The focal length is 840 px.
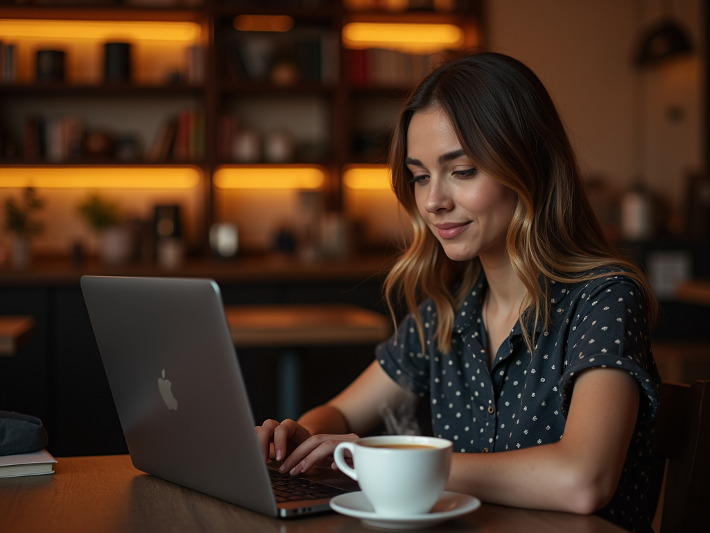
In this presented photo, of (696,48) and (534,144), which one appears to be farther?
(696,48)

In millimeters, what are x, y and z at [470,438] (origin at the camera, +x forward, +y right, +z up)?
(1392, 190, -283)

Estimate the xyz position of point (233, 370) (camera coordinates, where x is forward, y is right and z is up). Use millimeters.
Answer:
(848, -122, -104)

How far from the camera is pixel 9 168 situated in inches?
171

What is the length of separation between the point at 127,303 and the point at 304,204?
11.5ft

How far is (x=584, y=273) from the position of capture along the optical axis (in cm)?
127

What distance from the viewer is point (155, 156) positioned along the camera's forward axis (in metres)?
4.41

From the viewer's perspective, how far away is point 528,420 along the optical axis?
49.6 inches

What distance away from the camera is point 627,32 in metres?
4.76

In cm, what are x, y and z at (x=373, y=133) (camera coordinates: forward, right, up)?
(459, 10, 72)

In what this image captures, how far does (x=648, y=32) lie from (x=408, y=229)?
358 centimetres

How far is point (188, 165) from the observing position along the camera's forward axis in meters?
4.34

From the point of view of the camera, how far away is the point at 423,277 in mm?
1523

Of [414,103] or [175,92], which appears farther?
[175,92]

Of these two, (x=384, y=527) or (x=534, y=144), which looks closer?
(x=384, y=527)

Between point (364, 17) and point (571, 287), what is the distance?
3.49m

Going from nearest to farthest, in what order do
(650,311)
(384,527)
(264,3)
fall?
(384,527) → (650,311) → (264,3)

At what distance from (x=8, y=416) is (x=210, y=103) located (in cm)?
331

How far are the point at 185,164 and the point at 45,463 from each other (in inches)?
130

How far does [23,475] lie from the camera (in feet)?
3.71

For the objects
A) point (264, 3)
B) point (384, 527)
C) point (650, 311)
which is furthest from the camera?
point (264, 3)

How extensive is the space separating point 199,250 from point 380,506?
12.6 ft

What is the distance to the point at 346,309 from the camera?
3273 mm
